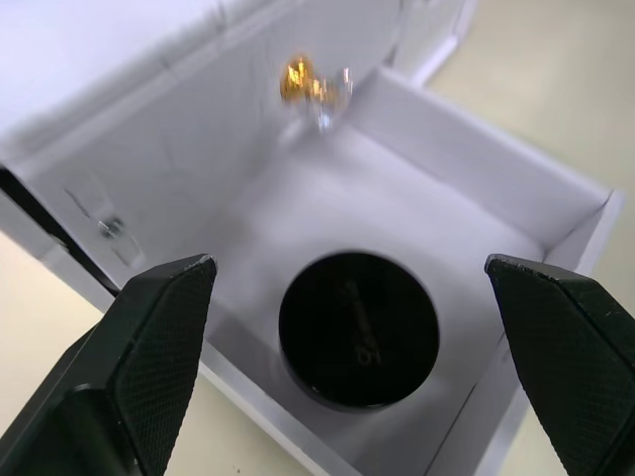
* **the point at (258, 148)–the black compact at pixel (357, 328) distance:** 6.3 centimeters.
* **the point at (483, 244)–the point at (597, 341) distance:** 13.1 centimeters.
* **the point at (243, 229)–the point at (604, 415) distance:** 14.0 centimeters.
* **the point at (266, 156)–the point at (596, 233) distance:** 11.9 centimeters.
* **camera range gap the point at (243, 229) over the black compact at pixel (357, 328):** 5.5 centimeters.
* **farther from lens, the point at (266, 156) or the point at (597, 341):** The point at (266, 156).
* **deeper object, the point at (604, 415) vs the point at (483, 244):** The point at (483, 244).
